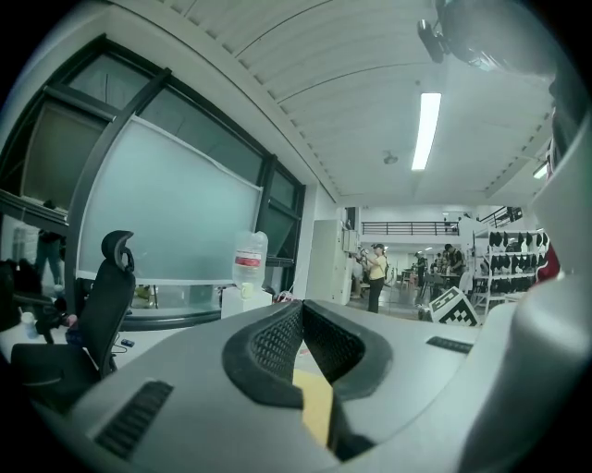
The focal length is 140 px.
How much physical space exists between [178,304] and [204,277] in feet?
1.249

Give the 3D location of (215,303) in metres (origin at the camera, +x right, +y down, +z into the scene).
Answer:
(-1.073, 0.897, 1.563)

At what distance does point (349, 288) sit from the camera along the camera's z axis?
9.367 feet

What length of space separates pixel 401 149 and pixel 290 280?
2.729 m

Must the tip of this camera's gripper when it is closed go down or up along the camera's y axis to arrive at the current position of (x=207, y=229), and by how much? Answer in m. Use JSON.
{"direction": "up", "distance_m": 0.104}

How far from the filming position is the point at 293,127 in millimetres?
1631

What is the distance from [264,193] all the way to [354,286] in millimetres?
3034

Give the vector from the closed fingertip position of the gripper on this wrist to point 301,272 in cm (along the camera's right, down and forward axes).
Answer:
(5.1, 58.0, 215.4)

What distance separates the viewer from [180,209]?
3.260 feet

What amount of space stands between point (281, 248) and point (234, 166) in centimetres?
150.0

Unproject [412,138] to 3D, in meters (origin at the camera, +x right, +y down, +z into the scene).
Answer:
(1.554, -1.317, 1.352)

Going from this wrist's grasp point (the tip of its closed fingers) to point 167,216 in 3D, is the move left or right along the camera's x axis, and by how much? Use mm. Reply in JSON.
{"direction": "left", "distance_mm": 1071}

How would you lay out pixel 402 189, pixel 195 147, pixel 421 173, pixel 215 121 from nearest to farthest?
1. pixel 195 147
2. pixel 215 121
3. pixel 421 173
4. pixel 402 189

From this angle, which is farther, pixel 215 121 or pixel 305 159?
pixel 305 159

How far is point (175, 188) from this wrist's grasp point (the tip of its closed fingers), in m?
1.402

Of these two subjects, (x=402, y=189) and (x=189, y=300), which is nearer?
(x=189, y=300)

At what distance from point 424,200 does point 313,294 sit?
3.025 metres

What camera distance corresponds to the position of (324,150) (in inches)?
79.21

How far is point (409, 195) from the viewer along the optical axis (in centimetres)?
260.2

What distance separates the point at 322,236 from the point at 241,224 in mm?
1251

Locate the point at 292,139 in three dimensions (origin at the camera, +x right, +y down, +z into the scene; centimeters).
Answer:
(-6.5, -130.9, 169.0)

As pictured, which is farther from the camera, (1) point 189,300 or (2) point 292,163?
(2) point 292,163

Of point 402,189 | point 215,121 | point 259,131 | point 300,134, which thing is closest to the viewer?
point 215,121

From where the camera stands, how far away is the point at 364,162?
2087mm

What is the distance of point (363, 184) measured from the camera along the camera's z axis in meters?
2.732

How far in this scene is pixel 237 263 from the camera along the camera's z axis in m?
0.988

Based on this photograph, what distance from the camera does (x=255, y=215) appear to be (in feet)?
5.609
